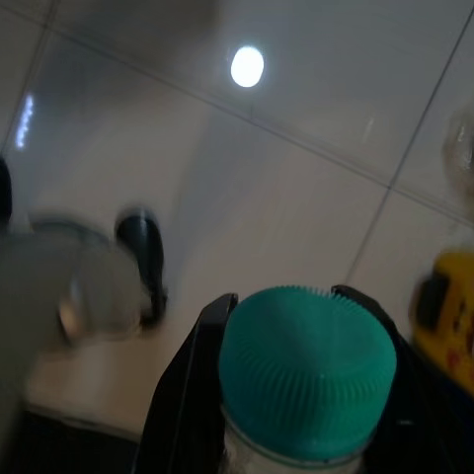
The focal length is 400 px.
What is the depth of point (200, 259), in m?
0.624
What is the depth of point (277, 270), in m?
0.652
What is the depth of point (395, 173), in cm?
64.8
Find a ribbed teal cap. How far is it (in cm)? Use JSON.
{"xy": [308, 357], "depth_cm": 6.3}
